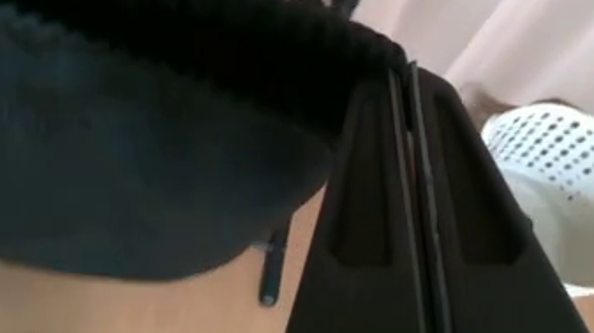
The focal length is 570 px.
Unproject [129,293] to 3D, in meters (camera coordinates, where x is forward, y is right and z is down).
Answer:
(1.221, -0.329, 0.252)

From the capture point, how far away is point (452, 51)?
37.74 inches

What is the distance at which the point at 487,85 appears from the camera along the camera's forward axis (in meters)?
1.111

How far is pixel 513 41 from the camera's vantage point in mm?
967

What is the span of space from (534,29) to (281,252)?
0.692 m

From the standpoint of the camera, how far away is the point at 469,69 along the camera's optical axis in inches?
40.73

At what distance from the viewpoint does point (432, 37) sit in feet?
3.191

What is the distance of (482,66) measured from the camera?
1040 mm

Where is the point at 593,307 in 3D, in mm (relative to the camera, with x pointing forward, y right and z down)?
(1316, 701, 335)

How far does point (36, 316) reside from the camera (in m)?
1.199

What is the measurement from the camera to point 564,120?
116.3cm

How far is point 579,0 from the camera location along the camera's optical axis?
80.7 cm

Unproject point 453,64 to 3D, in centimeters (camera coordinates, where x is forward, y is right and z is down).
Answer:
(97.1, 27.7, -17.8)
